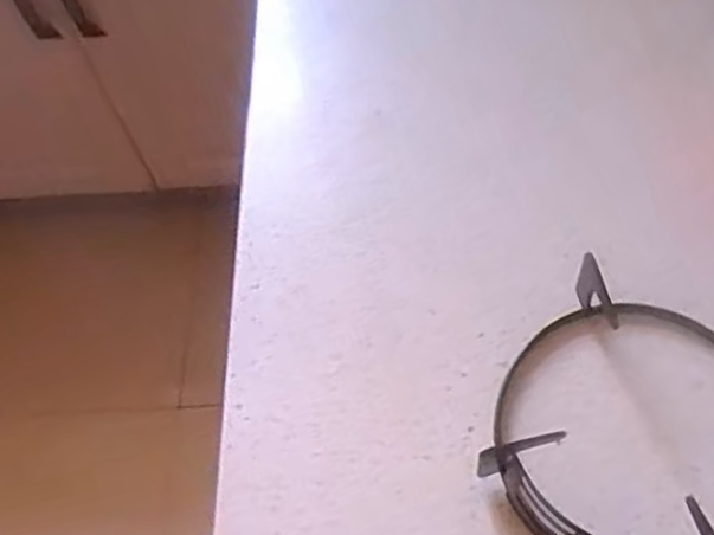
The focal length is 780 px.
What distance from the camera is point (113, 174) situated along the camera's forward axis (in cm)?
140.0

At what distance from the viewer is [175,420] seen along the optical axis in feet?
5.038

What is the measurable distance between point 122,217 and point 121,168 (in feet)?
0.318

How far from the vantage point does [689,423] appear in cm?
51.6

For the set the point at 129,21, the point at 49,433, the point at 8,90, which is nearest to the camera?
the point at 129,21

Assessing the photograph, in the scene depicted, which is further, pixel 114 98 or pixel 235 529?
pixel 114 98

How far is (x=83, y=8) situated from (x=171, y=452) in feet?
2.730

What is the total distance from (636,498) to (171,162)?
3.536 ft

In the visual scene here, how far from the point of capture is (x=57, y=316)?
1477 mm

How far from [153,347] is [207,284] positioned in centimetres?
16.1

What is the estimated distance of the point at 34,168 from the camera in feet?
4.498

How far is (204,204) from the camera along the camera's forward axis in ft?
4.735

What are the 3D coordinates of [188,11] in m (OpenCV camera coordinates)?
(-0.230, -0.355, 1.108)

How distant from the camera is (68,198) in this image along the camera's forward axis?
1.430m

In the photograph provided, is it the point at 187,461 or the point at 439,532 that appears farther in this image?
the point at 187,461

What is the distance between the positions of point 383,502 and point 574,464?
132 mm

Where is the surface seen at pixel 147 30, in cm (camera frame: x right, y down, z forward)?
(-29.4, -33.7, 114.1)

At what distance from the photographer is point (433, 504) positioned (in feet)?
1.693

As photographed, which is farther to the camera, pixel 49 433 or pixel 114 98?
pixel 49 433

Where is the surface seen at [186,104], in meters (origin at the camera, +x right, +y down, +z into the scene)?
(-0.270, -0.261, 1.282)

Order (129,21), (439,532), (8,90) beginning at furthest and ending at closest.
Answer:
(8,90) → (129,21) → (439,532)

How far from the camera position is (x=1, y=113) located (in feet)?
4.187

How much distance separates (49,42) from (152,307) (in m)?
0.523
